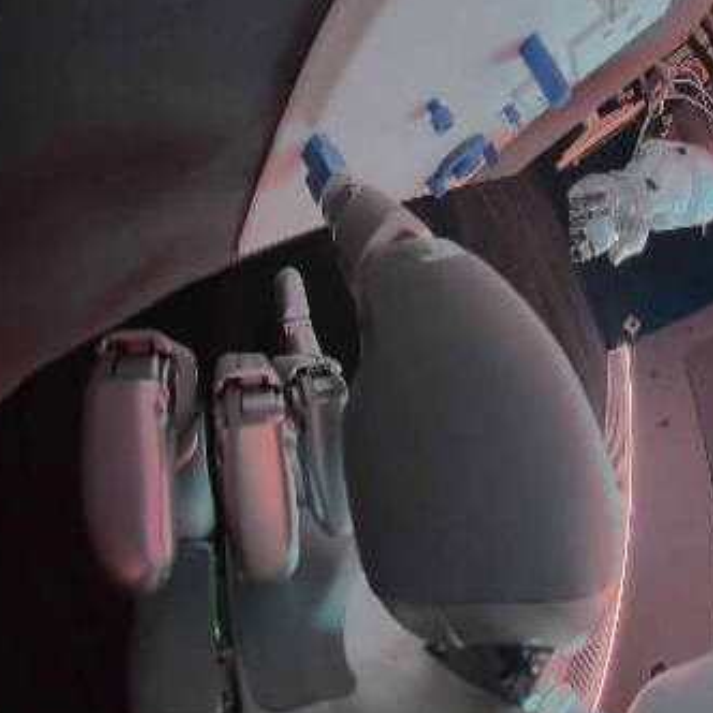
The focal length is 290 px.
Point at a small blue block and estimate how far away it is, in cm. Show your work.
Pixel: (321, 155)
Edge pixels: (306, 179), (334, 146)
Span in pixels = √((334 − 306)² + (179 − 146)²) = 43 px
True span ≈ 2.0 cm
Distance from the camera = focal length × true span / span in pixels = 290 × 2.0 / 43 = 13.5 cm
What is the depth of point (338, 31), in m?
0.08
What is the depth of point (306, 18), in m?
0.08
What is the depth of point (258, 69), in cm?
8.9
